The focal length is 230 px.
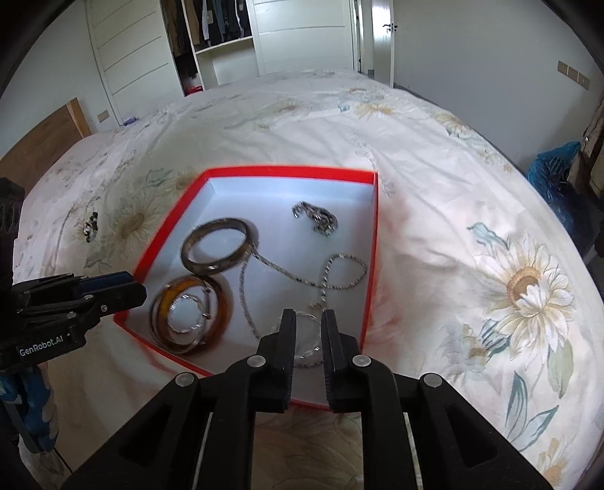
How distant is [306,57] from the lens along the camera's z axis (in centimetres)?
138.4

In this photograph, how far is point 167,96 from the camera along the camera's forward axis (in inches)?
56.06

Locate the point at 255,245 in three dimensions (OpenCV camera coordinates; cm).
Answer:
(-5.0, -1.1, 22.2)

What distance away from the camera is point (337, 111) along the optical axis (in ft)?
1.197

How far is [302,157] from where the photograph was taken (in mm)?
290

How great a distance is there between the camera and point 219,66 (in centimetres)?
165.1

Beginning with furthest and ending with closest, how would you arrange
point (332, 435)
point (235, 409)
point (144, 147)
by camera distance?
1. point (144, 147)
2. point (332, 435)
3. point (235, 409)

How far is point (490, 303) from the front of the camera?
0.148 m

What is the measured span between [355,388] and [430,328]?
0.109 meters

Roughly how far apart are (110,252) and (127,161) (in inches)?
13.50

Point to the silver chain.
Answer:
[302,279]

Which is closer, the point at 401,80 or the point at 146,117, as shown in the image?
the point at 146,117

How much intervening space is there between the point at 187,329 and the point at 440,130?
437 mm

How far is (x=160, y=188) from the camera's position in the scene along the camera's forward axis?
300 millimetres

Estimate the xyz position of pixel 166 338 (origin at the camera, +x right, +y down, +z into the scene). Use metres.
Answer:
(-0.124, 0.071, 0.169)

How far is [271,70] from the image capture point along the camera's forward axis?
145.8cm
